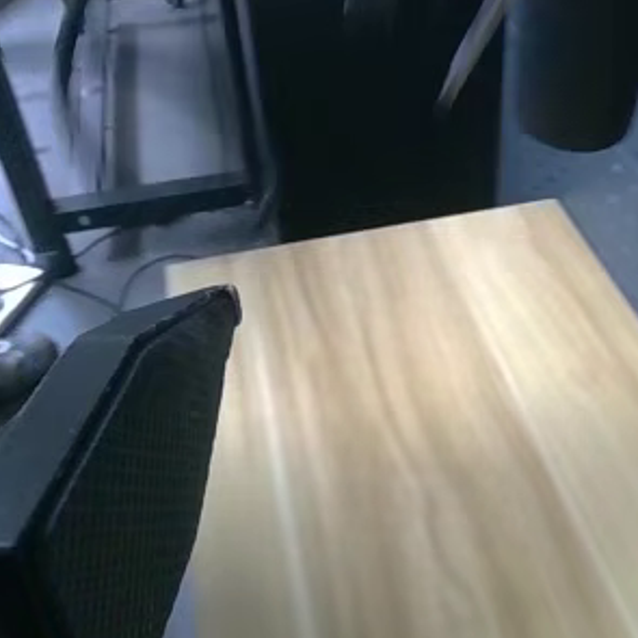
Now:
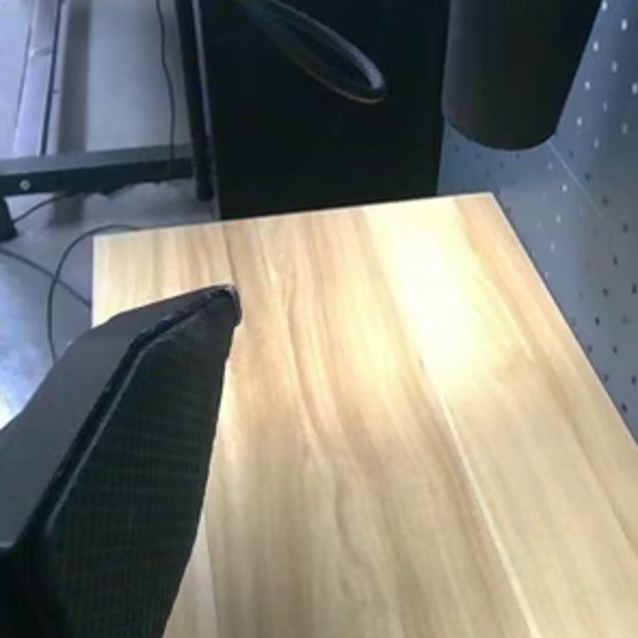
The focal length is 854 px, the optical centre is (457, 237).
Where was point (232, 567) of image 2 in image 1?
[329, 585]
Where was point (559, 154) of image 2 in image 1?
[626, 155]
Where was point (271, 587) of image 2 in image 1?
[369, 607]
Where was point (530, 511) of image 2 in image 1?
[624, 519]
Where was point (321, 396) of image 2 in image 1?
[402, 413]
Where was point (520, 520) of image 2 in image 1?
[614, 528]
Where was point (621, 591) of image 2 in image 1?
out of view
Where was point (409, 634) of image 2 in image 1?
out of view
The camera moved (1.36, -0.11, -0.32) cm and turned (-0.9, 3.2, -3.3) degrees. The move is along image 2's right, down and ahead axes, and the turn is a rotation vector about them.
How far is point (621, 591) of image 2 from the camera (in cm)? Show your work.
In image 1: out of view, so can't triangulate
Depth by eye ≈ 37.4 cm
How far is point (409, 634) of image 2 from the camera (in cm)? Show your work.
In image 1: out of view, so can't triangulate
Depth by eye ≈ 35.0 cm
